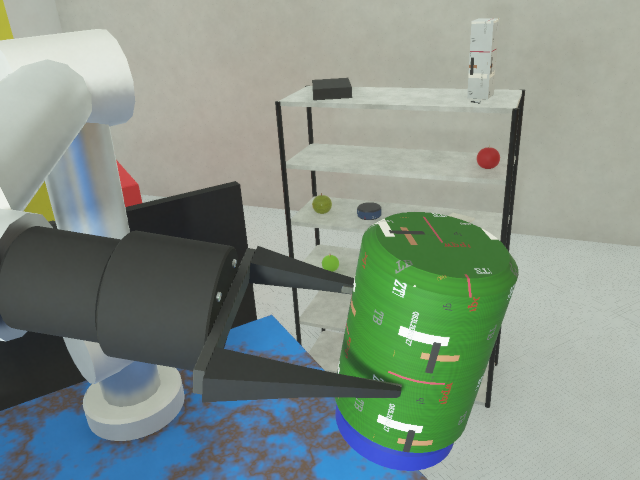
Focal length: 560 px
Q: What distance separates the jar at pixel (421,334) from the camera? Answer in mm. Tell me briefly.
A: Around 263 mm.
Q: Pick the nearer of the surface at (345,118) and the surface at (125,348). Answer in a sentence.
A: It looks like the surface at (125,348) is nearer.
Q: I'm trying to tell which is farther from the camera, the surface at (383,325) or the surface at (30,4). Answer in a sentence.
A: The surface at (30,4) is further.
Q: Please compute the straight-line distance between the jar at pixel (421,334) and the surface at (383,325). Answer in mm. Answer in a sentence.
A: My estimate is 19 mm.
